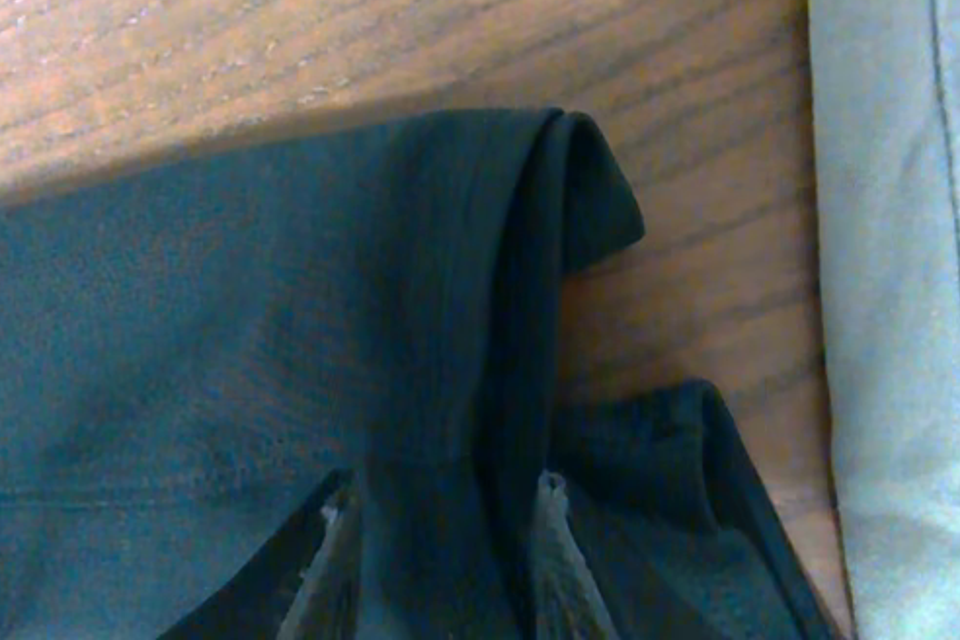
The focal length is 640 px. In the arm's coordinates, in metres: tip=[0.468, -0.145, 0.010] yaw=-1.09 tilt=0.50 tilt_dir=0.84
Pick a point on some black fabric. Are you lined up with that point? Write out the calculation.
Black fabric: pixel (203, 334)
Where the gripper would land: (458, 497)
Error right in the picture ≈ -0.050 m
Error up in the picture ≈ 0.026 m
Picture right, in the arm's axes = (cos(yaw), sin(yaw)) = (cos(-1.09), sin(-1.09)) = (0.462, -0.887)
Picture up, in the arm's axes = (-sin(yaw), cos(yaw)) = (0.887, 0.462)
Move = error right × picture right + error up × picture up = -0.050 × (0.462, -0.887) + 0.026 × (0.887, 0.462) = (0.000, 0.056) m
Target = tip + move = (0.468, -0.145) + (0.000, 0.056) = (0.468, -0.089) m
Distance to move = √(0.000² + 0.056²) = 0.056 m
Lined up (within 0.02 m)? 0.056 ≥ 0.02, so no
